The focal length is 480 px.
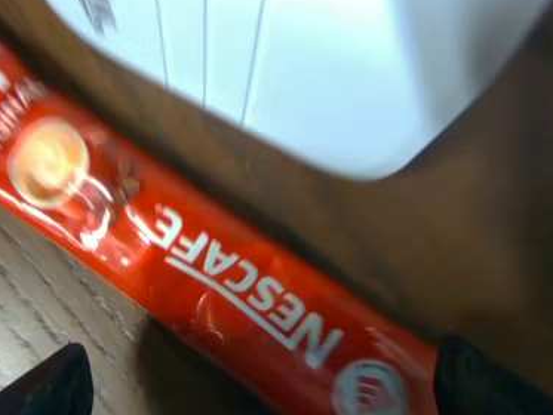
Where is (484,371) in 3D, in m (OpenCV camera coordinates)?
(0.033, 0.026, 0.078)

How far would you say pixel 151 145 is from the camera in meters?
0.12

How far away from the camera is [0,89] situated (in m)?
0.11

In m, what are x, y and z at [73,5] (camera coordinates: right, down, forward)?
(-0.044, -0.044, 0.101)

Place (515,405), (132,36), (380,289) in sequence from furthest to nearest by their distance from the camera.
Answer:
(380,289) > (132,36) > (515,405)

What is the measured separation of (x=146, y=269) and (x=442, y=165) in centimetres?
7.8

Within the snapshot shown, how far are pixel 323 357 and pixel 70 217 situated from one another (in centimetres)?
6.4

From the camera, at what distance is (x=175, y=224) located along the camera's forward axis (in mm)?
108

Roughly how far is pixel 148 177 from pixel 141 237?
1.5cm

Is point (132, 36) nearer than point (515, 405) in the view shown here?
No

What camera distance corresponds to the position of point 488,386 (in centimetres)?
7.4

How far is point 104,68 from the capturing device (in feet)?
0.41

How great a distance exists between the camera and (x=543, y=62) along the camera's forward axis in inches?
5.18

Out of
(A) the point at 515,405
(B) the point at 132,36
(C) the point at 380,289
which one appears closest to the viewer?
(A) the point at 515,405

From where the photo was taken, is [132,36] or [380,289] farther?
[380,289]

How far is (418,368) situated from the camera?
10.6cm

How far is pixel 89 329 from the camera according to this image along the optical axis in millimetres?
115

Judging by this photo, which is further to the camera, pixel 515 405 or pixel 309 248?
pixel 309 248

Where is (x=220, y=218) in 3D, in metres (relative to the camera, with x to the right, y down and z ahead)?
(-0.013, 0.003, 0.112)

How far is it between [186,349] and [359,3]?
8.7 cm

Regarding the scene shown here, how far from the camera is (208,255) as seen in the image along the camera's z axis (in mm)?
108

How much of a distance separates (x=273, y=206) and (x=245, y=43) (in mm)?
48

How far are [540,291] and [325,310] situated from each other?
57 mm
